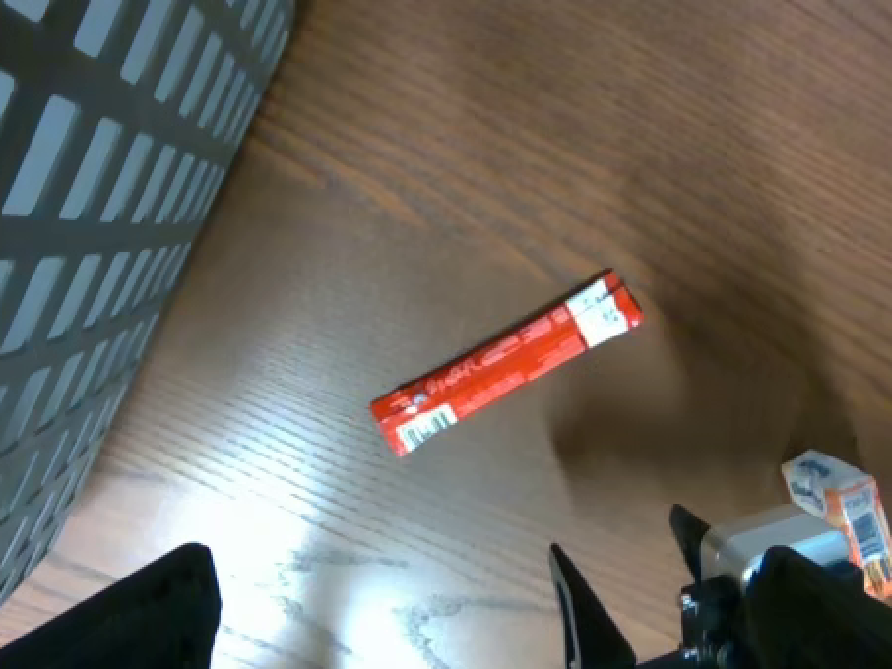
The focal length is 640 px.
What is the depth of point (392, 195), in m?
0.34
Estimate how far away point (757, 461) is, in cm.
39.0
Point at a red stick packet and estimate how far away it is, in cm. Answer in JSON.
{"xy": [595, 313], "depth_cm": 35.8}
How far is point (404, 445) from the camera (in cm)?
35.9
